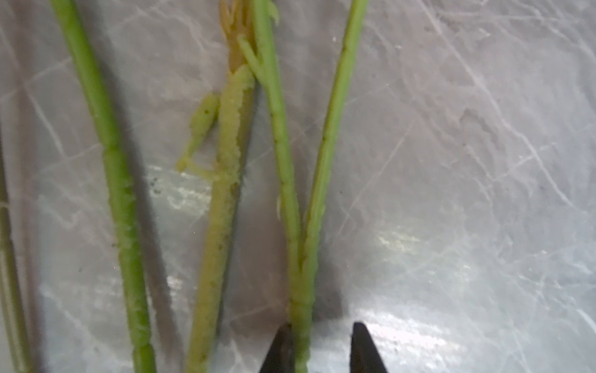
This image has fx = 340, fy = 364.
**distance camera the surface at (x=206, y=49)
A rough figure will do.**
9 cm

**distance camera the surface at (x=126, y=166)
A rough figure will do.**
10 cm

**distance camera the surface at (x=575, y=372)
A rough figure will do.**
12 cm

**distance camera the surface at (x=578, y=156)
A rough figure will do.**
10 cm

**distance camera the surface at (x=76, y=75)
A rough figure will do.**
9 cm

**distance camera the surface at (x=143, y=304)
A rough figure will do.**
10 cm

